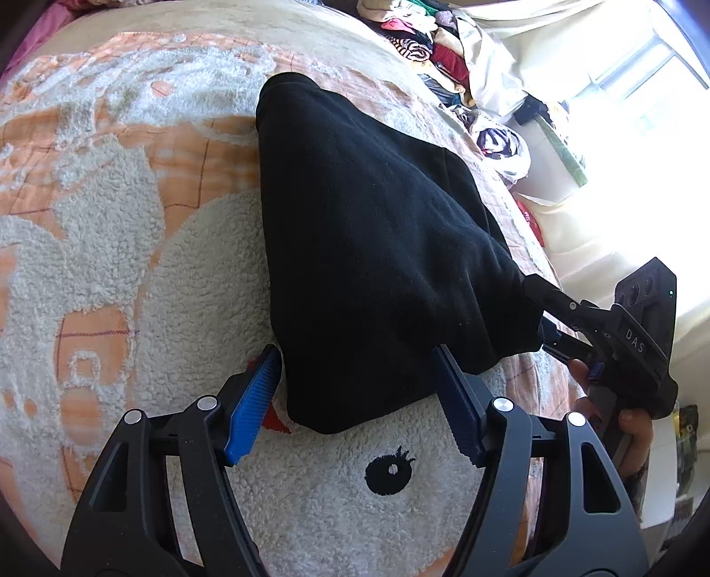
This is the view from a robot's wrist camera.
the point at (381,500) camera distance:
11.3 cm
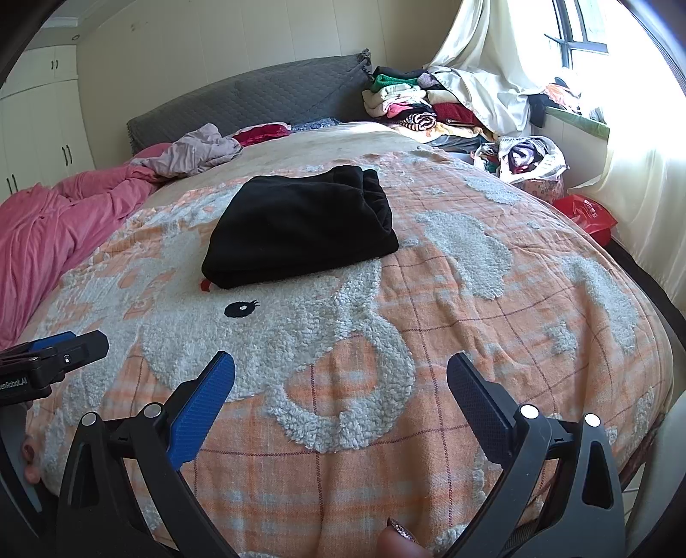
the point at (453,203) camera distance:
35.4 cm
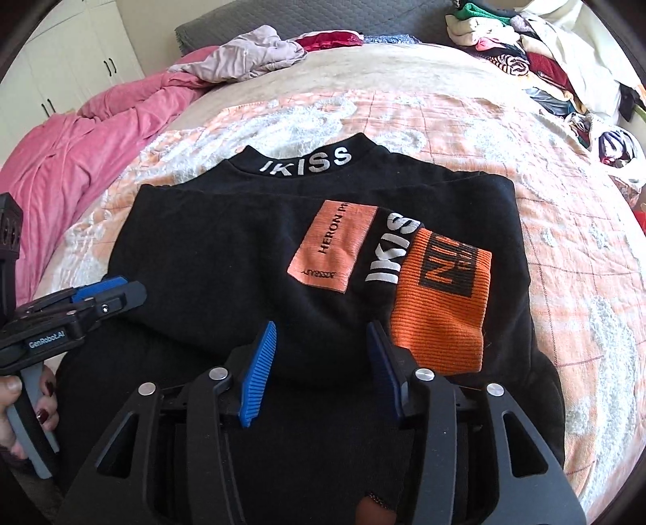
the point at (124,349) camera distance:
14.2 cm
